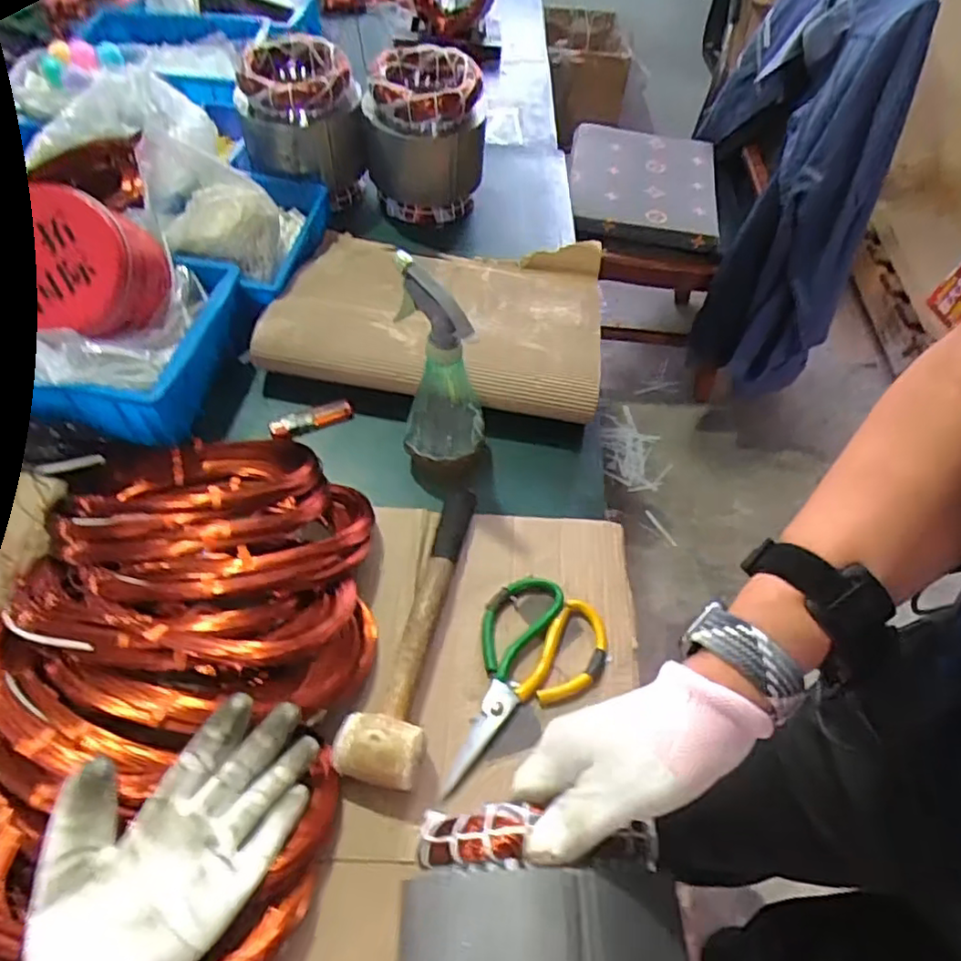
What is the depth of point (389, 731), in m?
0.495
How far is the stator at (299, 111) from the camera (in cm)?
79.2
